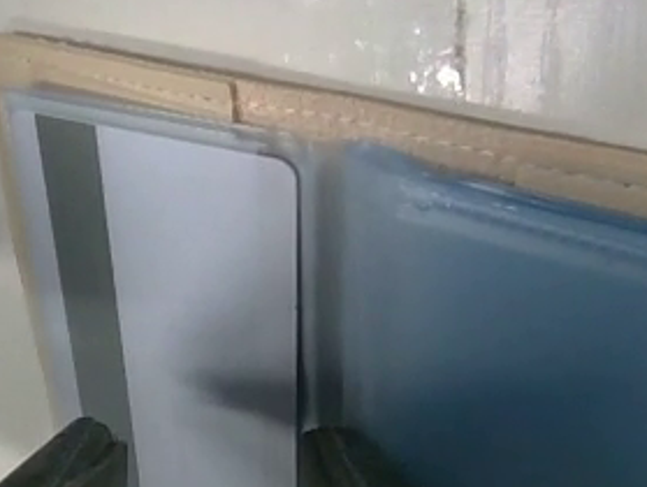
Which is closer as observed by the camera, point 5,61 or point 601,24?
point 601,24

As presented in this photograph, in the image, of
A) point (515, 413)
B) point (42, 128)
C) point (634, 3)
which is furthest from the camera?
point (42, 128)

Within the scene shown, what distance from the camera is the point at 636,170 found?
0.108m

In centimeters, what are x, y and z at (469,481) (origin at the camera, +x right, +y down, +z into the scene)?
(2.1, 3.5, 13.4)

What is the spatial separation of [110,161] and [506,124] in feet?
0.227

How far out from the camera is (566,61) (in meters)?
0.108

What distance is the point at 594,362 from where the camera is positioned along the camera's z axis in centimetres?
11.6

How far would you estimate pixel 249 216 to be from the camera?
5.46 inches

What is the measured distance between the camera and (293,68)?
0.130 meters

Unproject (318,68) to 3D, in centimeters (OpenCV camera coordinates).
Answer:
(-0.1, -2.4, 12.7)

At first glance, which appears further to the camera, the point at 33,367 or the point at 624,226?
the point at 33,367

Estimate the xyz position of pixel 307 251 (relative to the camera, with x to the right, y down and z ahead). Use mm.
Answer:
(-3, 1, 135)

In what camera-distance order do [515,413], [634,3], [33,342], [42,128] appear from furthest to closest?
[33,342]
[42,128]
[515,413]
[634,3]

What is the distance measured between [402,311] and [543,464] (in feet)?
0.093

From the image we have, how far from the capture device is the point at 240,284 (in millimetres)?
144

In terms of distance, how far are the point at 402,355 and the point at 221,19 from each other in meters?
0.055

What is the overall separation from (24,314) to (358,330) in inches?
3.66

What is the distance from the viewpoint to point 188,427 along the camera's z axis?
16.5cm

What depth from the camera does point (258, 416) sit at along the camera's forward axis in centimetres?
15.4

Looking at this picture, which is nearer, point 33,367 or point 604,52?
point 604,52

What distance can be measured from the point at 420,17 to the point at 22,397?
5.56 inches

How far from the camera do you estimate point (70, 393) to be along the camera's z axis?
0.600ft

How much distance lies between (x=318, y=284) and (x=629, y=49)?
5.3 centimetres
